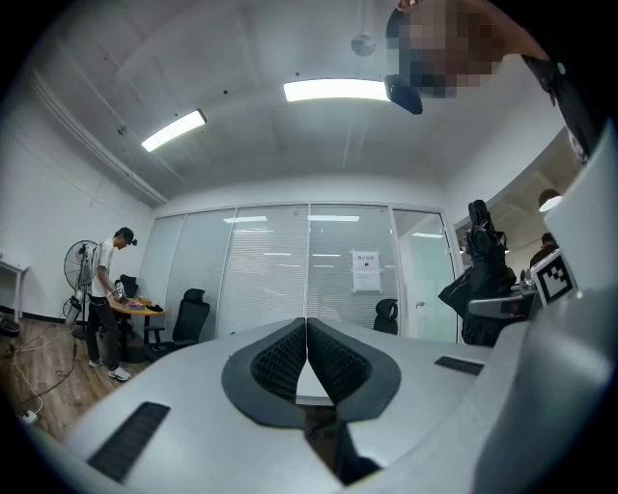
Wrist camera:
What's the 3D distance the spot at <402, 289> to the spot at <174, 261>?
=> approx 3.2 m
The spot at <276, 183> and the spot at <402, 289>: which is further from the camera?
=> The more distant is the spot at <276, 183>.
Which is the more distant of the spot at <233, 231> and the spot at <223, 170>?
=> That would be the spot at <223, 170>.
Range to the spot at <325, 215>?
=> About 1.8 m from the camera.
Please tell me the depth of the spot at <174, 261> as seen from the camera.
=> Maybe 1.8 m.
